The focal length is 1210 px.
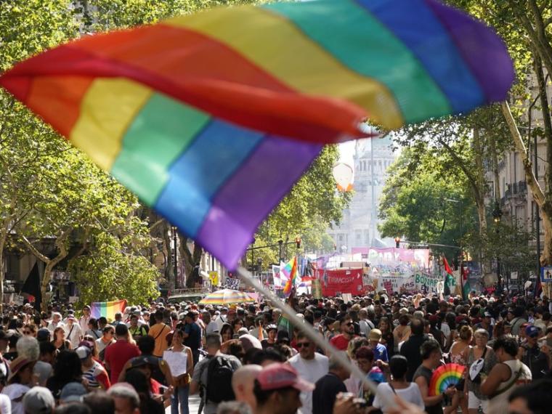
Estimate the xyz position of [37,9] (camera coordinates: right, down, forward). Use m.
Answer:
(-6.04, -4.99, 30.72)

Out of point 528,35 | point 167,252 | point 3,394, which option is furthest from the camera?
point 167,252

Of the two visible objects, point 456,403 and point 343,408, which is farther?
point 456,403

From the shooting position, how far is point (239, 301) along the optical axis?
3239 cm

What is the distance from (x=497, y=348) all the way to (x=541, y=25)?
61.7ft

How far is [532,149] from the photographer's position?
67.0 m

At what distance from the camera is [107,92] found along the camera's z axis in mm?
6138

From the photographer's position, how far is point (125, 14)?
38.3 meters

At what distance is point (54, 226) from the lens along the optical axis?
3632 centimetres

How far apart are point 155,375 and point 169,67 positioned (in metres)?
7.61

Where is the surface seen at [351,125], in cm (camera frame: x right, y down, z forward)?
(30, -32, 481)

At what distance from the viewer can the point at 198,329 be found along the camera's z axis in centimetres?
1920

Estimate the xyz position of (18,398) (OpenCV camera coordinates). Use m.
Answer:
(-1.99, 1.48, 9.36)

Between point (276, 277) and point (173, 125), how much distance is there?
138ft

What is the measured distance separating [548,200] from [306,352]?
2298 centimetres

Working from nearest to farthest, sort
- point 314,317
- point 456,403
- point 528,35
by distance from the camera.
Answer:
point 456,403, point 314,317, point 528,35

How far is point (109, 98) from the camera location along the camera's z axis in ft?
20.1

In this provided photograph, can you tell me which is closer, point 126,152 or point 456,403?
point 126,152

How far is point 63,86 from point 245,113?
1.37 m

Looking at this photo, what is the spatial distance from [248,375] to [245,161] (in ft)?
3.79

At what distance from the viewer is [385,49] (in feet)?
21.9

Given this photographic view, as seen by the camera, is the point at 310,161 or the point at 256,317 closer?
the point at 310,161

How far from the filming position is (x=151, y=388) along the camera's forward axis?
1018 cm
